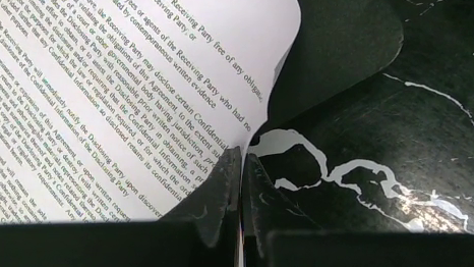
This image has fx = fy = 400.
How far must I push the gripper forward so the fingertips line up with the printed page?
2.2 inches

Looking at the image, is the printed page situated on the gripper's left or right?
Left

